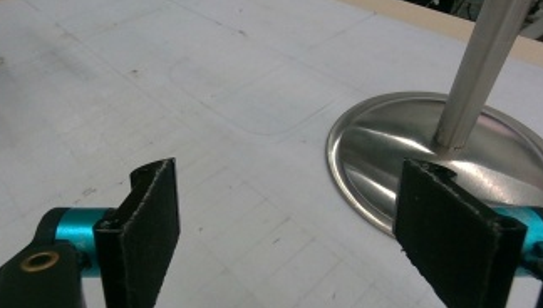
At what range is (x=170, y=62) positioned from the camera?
1.131 feet

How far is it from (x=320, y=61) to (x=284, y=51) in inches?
1.54

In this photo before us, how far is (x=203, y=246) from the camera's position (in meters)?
0.20

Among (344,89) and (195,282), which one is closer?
(195,282)

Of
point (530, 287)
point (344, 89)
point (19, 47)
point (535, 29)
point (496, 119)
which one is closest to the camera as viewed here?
point (530, 287)

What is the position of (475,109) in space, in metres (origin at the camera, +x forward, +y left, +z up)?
(0.212, -0.114, 0.025)

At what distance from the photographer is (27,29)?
0.41 metres

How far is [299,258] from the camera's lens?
0.19 m

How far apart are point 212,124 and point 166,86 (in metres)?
0.07

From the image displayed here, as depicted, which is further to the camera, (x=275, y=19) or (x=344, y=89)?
(x=275, y=19)

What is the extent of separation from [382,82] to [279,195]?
144 millimetres

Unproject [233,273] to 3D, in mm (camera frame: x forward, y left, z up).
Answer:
(187, 20, -63)

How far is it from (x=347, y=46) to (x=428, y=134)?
0.471ft

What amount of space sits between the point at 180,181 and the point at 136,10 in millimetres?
295

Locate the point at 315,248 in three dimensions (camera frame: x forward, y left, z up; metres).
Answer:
(0.197, -0.024, -0.051)

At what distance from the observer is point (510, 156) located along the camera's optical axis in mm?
233

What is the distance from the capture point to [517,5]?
172mm

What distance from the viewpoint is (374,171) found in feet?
0.75

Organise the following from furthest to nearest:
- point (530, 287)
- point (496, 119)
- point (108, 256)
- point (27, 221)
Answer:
point (496, 119) > point (27, 221) > point (530, 287) > point (108, 256)

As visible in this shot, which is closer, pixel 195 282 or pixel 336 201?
pixel 195 282

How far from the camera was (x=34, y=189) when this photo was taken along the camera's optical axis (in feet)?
0.76

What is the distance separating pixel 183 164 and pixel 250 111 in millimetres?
72

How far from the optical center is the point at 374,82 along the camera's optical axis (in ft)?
1.00
